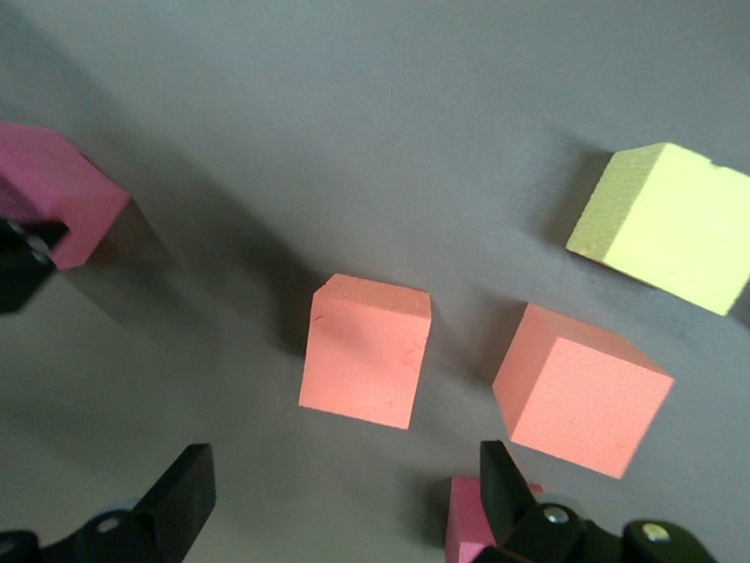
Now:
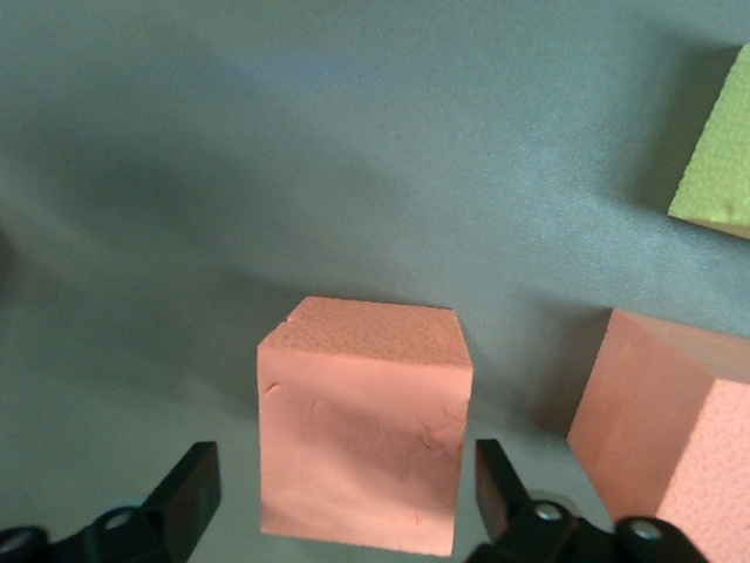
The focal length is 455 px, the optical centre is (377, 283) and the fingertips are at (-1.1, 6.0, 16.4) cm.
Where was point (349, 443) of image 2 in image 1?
[357, 355]
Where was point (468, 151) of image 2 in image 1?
[447, 194]
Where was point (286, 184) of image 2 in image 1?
[331, 201]
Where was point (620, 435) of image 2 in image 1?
[517, 376]
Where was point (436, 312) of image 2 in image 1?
[417, 292]
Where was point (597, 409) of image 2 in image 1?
[509, 365]
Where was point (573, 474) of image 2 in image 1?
[493, 410]
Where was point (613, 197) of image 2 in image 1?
[533, 233]
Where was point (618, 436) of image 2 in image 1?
[516, 377]
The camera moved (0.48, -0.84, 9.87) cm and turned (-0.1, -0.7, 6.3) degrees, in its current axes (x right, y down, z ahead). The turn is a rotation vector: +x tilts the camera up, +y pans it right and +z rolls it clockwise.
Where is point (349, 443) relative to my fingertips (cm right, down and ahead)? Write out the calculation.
Same point in image 1: (357, 355)
Lens distortion: small
Corrected for the turn = (357, 355) rotated by (0.1, 0.7, -6.3) degrees = (371, 356)
Parallax in y = 356 - 443 = -87 px
Pixels from centre = 356 - 283 = 73 px
Depth = (focal length × move down - pixels from centre × move ahead) / parallax = (455 × (-0.84) - 73 × 9.87) / (-87) = (-382.2 - 720.51) / (-87) = -1102.71 / (-87) = 12.7 cm
Right of the camera = (x - centre x) × depth / focal length = (349 - 377) × 12.7 / 455 = -0.8 cm
Down from the camera = (y - centre y) × depth / focal length = (443 - 283) × 12.7 / 455 = 4.5 cm
From the fingertips = (right, down, depth) - fingertips = (-0.8, 4.5, 12.7) - (-1.1, 6.0, 16.4) = (0.3, -1.5, -3.7) cm
Would the fingertips close on that exact spot? no
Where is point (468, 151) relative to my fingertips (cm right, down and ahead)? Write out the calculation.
Same point in image 1: (447, 194)
Lens distortion: small
Corrected for the turn = (447, 194) rotated by (0.1, 0.7, -6.3) degrees = (442, 186)
Parallax in y = 186 - 151 = 35 px
Pixels from centre = 186 - 283 = -97 px
Depth = (focal length × move down - pixels from centre × move ahead) / parallax = (455 × (-0.84) - (-97) × 9.87) / 35 = (-382.2 - (-957.39)) / 35 = 575.19 / 35 = 16.4 cm
Right of the camera = (x - centre x) × depth / focal length = (468 - 377) × 16.4 / 455 = 3.3 cm
Down from the camera = (y - centre y) × depth / focal length = (151 - 283) × 16.4 / 455 = -4.8 cm
From the fingertips = (right, down, depth) - fingertips = (3.3, -4.8, 16.4) - (-1.1, 6.0, 16.4) = (4.4, -10.8, 0.0) cm
Would the fingertips close on that exact spot? no
